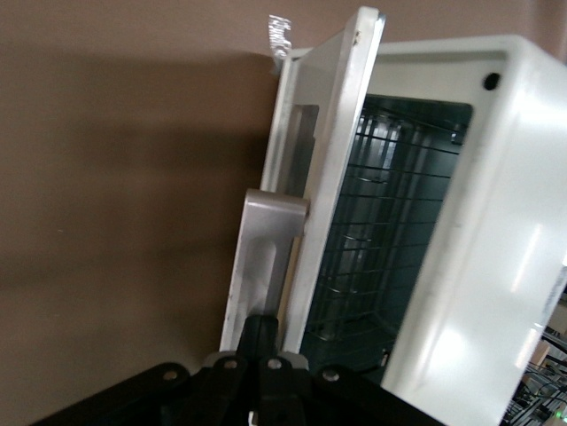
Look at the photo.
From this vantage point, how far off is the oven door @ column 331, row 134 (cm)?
Somewhere near 12.7 centimetres.

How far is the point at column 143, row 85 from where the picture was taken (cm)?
The camera is 24.6 centimetres from the point at column 143, row 85.

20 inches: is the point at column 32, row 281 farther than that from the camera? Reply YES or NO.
NO

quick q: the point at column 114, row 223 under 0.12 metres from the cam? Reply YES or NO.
NO

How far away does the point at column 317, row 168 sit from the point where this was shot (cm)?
The depth is 13.4 centimetres.

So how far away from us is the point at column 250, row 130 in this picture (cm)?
It's 30.6 centimetres away.

